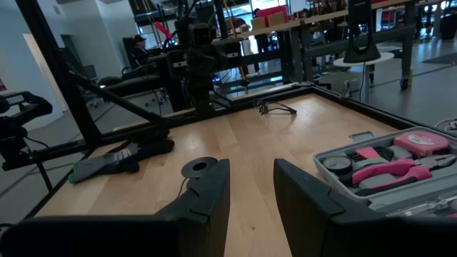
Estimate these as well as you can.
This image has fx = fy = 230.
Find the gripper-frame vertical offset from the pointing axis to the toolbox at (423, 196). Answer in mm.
It's 110 mm down.

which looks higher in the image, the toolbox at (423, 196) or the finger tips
The finger tips are higher in the image.

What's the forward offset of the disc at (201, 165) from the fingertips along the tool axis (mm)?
About 277 mm along the axis.

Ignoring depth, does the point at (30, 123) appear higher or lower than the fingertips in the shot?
The point at (30, 123) is higher in the shot.

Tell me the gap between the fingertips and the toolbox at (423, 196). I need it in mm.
The gap is 267 mm.

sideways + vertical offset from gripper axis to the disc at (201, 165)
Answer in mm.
Shift 69 mm to the left and 152 mm down.

